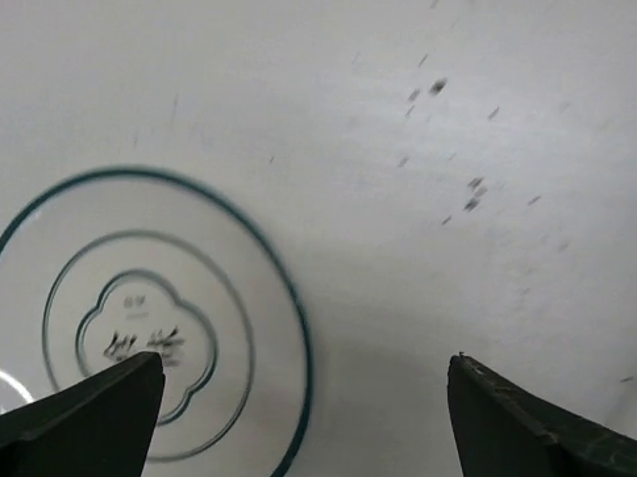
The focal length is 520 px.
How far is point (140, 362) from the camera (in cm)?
13.5
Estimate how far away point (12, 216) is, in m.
0.27
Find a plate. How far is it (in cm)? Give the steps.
Position in the image: (124, 263)
Endpoints: (13, 220), (290, 462)
Size in the image = √((290 - 13)² + (462 - 220)²) = 368 px
True size ≈ 19.0 cm
Distance = focal length × true size / size in the image = 520 × 19.0 / 368 = 26.8 cm
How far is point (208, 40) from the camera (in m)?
0.24
